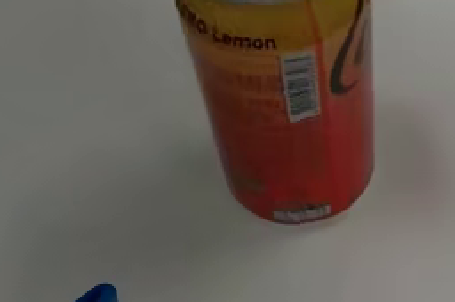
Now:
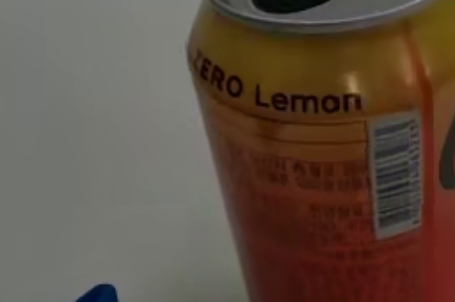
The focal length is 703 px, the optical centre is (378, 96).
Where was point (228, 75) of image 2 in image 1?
[197, 18]
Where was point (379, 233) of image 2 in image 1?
[291, 118]
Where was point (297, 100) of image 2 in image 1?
[237, 39]
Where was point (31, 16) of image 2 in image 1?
out of view
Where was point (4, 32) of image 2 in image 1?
out of view
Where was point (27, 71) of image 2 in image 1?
out of view
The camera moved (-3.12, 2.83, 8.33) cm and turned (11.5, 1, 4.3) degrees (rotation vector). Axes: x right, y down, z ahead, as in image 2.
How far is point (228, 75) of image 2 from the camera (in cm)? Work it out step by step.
Same point in image 1: (197, 18)
Lens distortion: small
With the camera's turn undone = (197, 18) rotated by (-11.5, -1, -4.3) degrees = (184, 174)
Shift in y = 174 - 75 = 99 px
Pixels from centre = 174 - 96 = 78 px
Depth = (focal length * move down - pixels from centre * move ahead) / shift = (703 * 2.83 - 78 * 8.33) / 99 = (1989.49 - 649.74) / 99 = 1339.75 / 99 = 13.5 cm
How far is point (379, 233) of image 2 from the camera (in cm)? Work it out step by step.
Same point in image 1: (291, 118)
Lens distortion: small
With the camera's turn undone = (291, 118) rotated by (-11.5, -1, -4.3) degrees = (283, 269)
Shift in x = 283 - 379 = -96 px
Pixels from centre = 283 - 378 = -95 px
Depth = (focal length * move right - pixels from centre * move ahead) / shift = (703 * (-3.12) - (-95) * 8.33) / (-96) = (-2193.36 - (-791.35)) / (-96) = -1402.01 / (-96) = 14.6 cm
